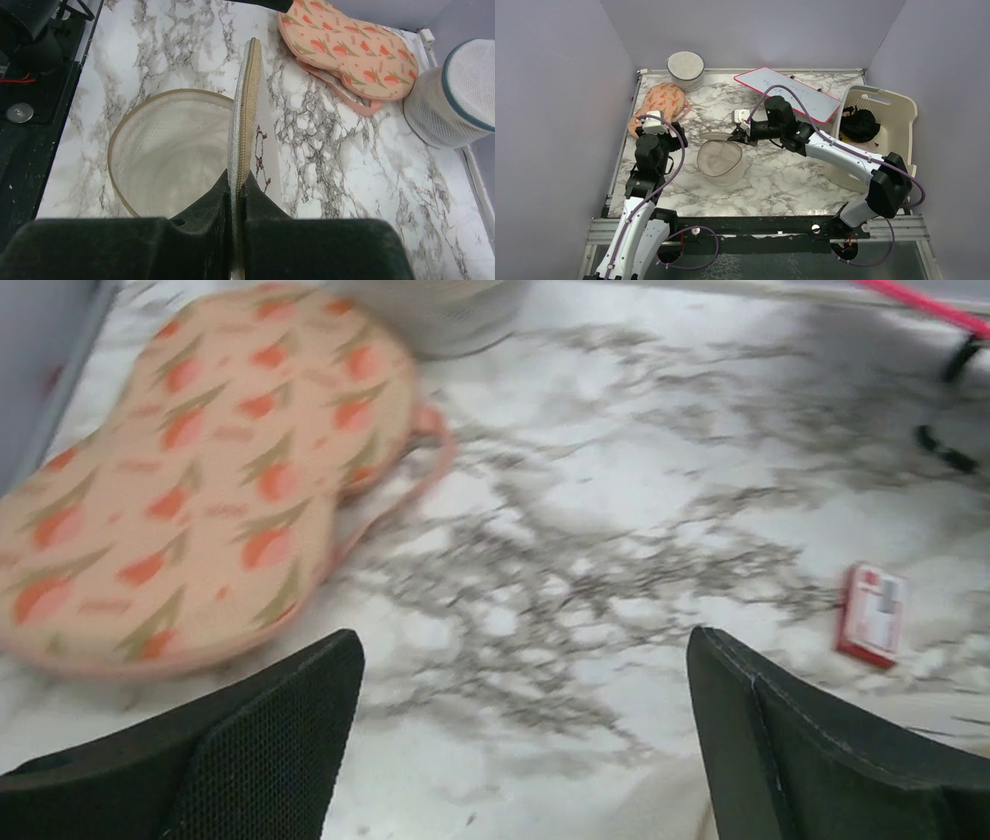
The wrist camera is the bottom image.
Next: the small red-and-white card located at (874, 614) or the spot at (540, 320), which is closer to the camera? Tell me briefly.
It's the small red-and-white card located at (874, 614).
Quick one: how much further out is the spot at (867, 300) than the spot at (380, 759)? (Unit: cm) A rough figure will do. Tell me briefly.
25 centimetres, approximately.
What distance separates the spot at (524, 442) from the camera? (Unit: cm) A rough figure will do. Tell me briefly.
The spot at (524, 442) sits about 48 centimetres away.
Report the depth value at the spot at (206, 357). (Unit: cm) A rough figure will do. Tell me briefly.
Looks like 43 centimetres.
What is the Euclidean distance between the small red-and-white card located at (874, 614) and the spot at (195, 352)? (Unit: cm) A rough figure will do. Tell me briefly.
Roughly 47 centimetres in a straight line.
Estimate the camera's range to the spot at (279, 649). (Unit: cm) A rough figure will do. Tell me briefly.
Around 39 centimetres.
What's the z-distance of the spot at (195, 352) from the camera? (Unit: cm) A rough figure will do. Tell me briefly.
Somewhere near 43 centimetres.
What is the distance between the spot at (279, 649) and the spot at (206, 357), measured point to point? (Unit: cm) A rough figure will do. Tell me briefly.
Looks like 19 centimetres.
